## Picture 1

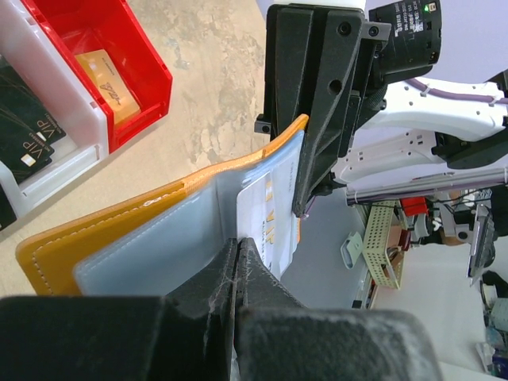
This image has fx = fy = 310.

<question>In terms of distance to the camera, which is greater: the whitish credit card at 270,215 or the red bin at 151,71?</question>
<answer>red bin</answer>
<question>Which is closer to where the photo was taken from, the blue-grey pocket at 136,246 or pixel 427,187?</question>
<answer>blue-grey pocket at 136,246</answer>
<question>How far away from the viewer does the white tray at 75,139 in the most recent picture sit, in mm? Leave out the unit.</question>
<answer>365</answer>
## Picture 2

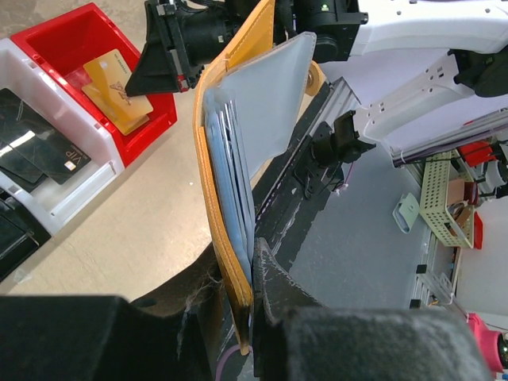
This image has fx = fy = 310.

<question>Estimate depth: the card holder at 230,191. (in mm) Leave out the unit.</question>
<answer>100</answer>
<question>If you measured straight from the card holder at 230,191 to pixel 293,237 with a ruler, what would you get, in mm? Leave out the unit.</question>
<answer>530</answer>
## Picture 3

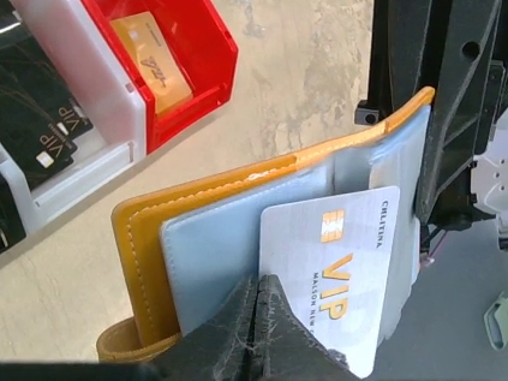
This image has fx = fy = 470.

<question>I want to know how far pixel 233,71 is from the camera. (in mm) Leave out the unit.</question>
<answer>470</answer>
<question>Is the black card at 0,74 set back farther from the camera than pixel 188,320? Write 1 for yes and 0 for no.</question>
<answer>1</answer>
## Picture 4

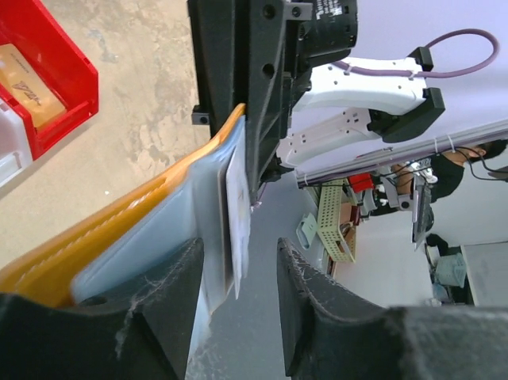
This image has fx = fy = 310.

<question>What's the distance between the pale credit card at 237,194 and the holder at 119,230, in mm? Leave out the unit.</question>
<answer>68</answer>
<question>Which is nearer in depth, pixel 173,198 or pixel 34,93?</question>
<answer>pixel 173,198</answer>
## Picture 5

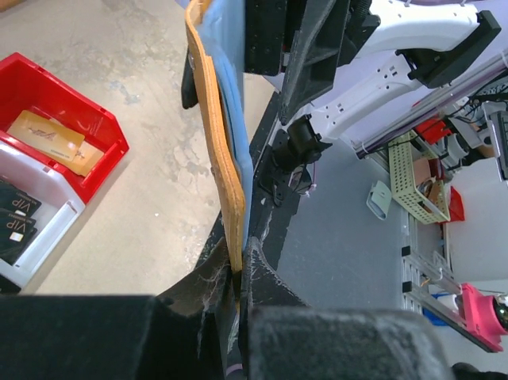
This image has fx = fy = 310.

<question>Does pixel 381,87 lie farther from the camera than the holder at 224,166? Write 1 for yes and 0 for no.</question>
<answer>1</answer>
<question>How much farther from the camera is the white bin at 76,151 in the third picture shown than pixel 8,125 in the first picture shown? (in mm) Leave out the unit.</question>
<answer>87</answer>
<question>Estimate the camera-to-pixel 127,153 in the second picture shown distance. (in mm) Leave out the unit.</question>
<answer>415</answer>
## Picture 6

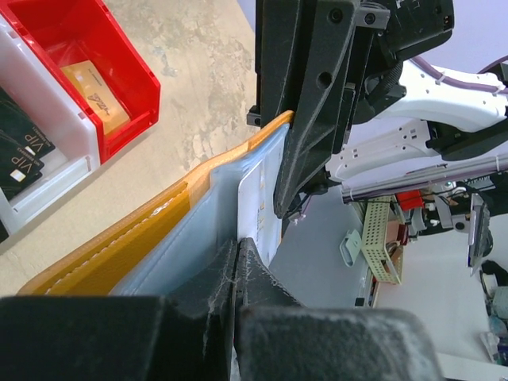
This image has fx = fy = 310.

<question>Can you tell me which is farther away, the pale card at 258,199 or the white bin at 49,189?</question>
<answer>white bin</answer>
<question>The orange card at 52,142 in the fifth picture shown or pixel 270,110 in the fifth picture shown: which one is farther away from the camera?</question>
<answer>pixel 270,110 in the fifth picture shown</answer>
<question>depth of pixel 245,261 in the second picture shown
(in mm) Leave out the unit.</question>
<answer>102</answer>
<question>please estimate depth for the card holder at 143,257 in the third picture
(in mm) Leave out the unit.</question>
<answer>124</answer>
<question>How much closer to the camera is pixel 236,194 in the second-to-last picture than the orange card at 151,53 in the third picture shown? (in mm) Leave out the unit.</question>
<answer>383</answer>
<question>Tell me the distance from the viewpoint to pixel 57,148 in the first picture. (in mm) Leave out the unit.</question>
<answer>355</answer>
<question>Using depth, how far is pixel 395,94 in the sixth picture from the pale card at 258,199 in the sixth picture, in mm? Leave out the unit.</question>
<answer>245</answer>
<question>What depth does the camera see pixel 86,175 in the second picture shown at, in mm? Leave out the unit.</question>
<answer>399</answer>
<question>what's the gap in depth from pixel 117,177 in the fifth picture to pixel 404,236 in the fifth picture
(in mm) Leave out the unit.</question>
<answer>449</answer>
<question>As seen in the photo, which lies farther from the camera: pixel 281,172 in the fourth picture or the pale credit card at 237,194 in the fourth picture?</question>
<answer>pixel 281,172 in the fourth picture</answer>
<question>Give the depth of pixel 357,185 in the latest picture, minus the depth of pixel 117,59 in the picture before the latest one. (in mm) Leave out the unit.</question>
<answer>421</answer>
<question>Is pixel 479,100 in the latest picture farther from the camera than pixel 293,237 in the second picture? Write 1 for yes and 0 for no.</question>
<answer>0</answer>
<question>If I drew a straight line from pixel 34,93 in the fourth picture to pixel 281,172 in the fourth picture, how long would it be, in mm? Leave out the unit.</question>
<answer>435</answer>
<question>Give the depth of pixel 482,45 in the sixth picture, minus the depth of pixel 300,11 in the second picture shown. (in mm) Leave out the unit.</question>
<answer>325</answer>
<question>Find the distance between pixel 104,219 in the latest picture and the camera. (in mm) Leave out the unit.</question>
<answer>402</answer>
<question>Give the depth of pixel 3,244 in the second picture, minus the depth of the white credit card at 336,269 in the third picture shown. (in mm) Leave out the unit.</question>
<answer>188</answer>
